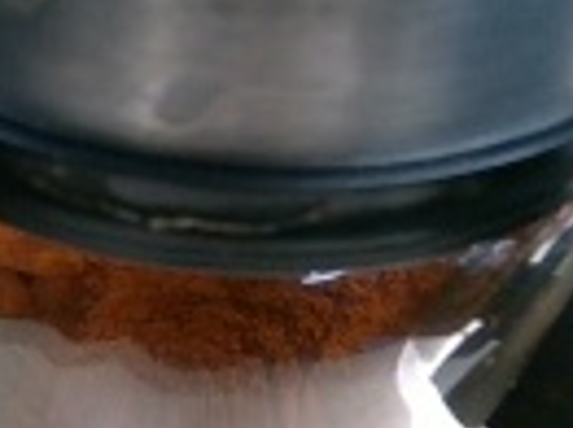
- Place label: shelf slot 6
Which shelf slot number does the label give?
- The label gives shelf slot 6.
- What depth does the camera see the jar seen at <168, 351> at in centimeters?
- 5.9cm.
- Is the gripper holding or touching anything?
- Can't tell; no gripper is clearly visible.
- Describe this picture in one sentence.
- A blurry close-up shows a shiny metal surface with a dark rim above a clear container with reddish-orange powder in it.
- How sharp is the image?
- Blurry and low in detail.
